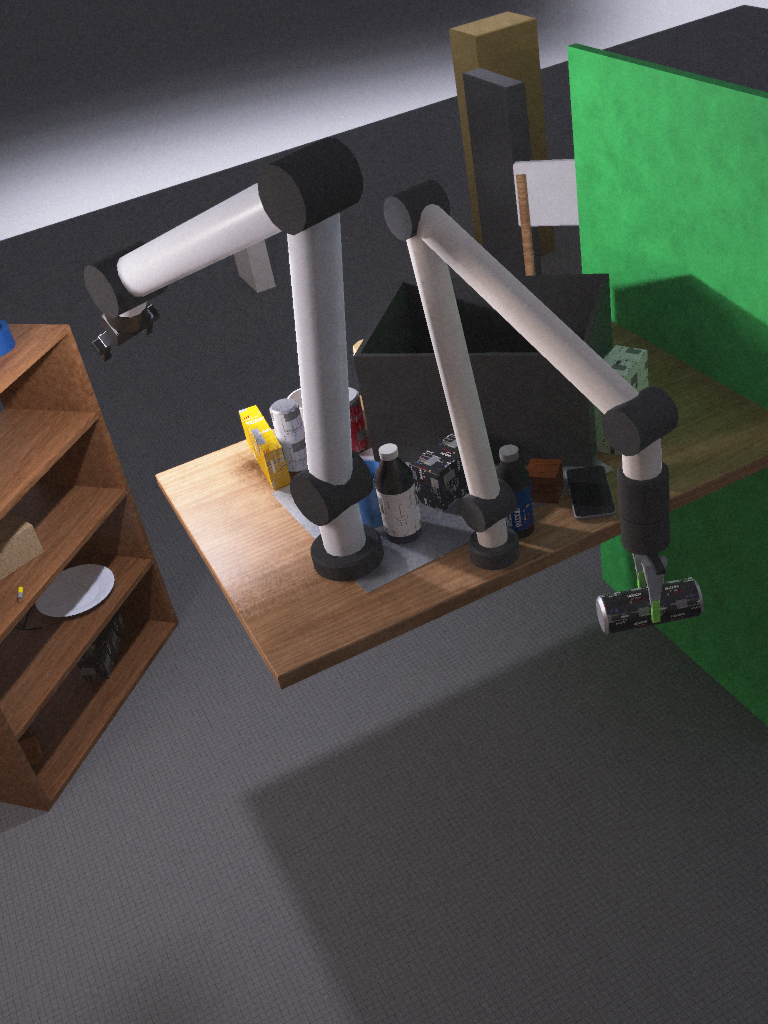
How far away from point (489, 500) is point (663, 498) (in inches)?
14.42

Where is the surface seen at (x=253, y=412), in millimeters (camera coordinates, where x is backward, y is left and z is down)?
(-2105, 248, -189)

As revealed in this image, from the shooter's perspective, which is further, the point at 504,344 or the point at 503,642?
the point at 503,642

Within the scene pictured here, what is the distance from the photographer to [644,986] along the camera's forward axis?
77.49 inches

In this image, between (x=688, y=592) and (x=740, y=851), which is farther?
(x=740, y=851)

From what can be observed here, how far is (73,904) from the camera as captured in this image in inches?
91.20

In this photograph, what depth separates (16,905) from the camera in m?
2.339

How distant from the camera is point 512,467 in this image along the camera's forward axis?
1719mm

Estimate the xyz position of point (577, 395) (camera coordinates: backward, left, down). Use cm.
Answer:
(-183.5, -32.1, -19.3)

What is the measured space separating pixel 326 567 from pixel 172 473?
512 millimetres

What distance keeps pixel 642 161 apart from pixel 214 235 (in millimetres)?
917

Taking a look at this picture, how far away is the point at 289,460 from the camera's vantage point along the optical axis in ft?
6.696

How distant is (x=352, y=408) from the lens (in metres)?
2.023

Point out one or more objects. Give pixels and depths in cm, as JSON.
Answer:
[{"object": "can", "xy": [639, 606], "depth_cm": 146.5}]

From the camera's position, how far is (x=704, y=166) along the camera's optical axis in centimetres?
186.8

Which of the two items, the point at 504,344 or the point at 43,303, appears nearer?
the point at 504,344

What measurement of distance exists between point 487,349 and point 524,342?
0.076m

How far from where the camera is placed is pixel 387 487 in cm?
176.2
